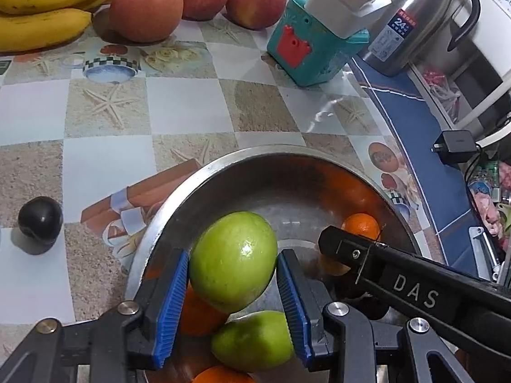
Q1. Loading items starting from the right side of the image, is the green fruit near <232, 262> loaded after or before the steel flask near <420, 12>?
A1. After

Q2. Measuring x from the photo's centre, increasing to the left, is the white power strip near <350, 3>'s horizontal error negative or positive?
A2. Negative

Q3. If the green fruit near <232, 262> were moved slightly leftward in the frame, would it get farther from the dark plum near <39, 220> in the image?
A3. No

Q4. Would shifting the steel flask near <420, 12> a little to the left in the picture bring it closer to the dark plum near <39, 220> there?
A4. Yes

